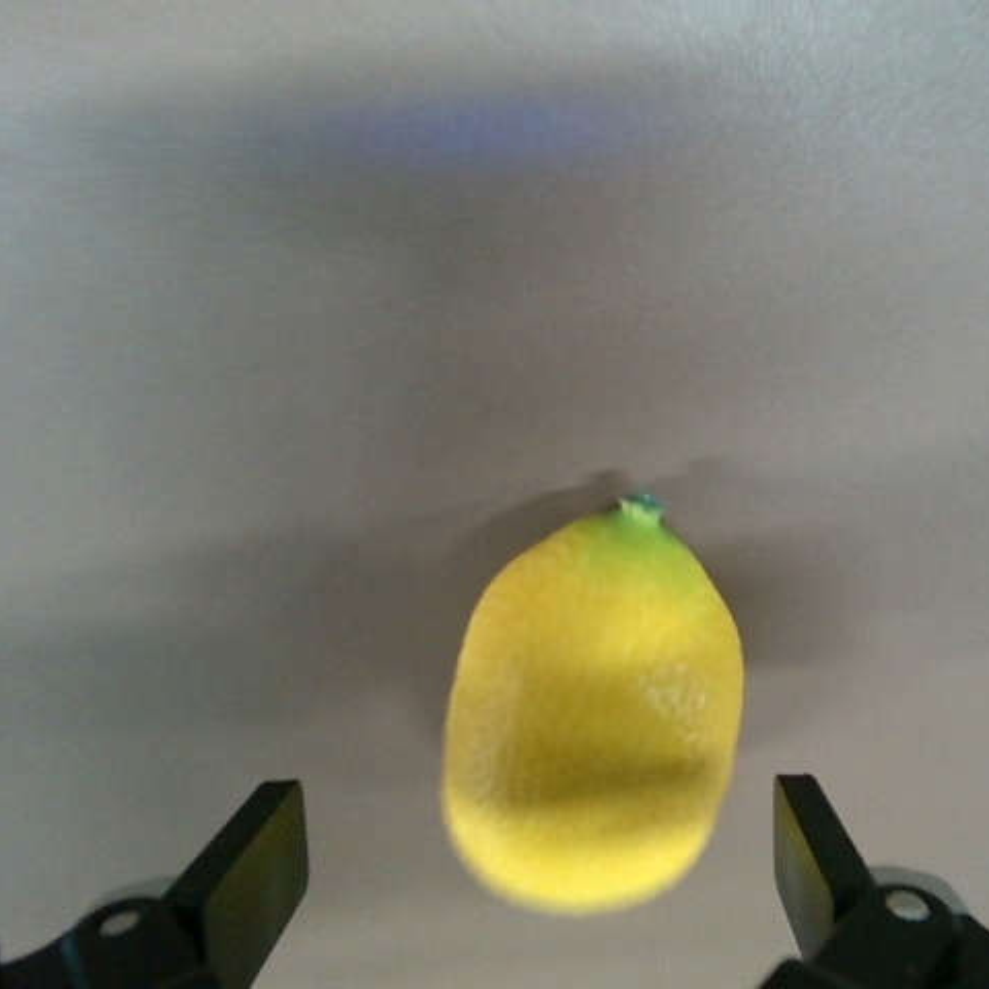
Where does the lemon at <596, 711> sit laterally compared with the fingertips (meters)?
Right: 0.011 m
